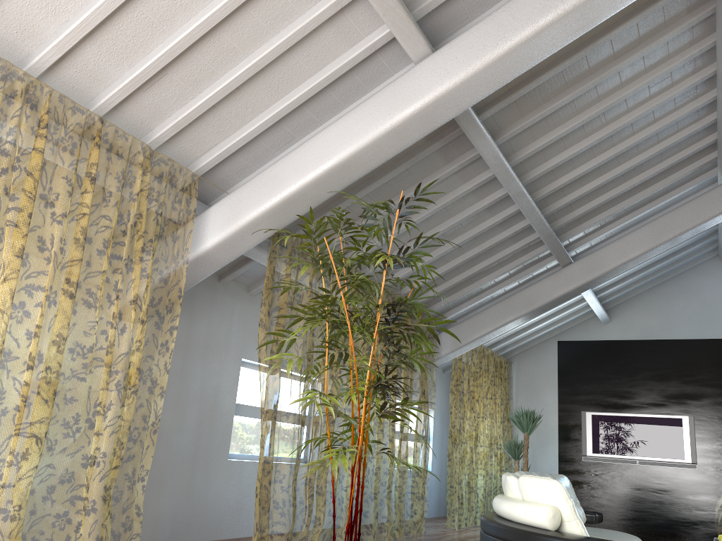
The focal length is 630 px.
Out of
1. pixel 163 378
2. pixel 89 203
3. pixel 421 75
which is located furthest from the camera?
pixel 89 203

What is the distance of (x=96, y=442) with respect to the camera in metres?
12.3

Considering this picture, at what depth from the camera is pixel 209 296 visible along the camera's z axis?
18.4 ft

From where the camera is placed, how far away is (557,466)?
9967mm

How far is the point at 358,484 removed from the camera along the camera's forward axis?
364 centimetres

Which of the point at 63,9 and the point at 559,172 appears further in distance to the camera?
the point at 559,172

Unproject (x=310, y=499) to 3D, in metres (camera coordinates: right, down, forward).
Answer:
(-0.95, 4.33, 11.83)

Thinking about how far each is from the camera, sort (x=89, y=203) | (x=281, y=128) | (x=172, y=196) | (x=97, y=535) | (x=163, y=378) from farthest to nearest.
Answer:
(x=89, y=203) > (x=172, y=196) > (x=163, y=378) > (x=97, y=535) > (x=281, y=128)

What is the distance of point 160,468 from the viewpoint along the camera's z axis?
4981 mm

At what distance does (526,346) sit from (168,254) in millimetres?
6034

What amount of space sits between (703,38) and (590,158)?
4.61ft

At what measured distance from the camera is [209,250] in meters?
4.35

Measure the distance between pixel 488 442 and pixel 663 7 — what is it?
59.1ft

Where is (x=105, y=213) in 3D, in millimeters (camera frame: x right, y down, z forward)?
(-3770, -837, 9224)

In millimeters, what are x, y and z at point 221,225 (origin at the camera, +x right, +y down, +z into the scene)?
(-964, -309, 4309)

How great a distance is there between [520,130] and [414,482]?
10935 millimetres

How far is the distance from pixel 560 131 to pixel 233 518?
453 cm

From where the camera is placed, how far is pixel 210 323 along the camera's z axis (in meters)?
5.60

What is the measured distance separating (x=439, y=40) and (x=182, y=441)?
3725mm

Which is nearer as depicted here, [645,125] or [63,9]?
[63,9]

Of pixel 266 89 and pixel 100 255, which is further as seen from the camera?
pixel 100 255

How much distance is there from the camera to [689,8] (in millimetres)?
4717

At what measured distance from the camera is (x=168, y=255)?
350 inches
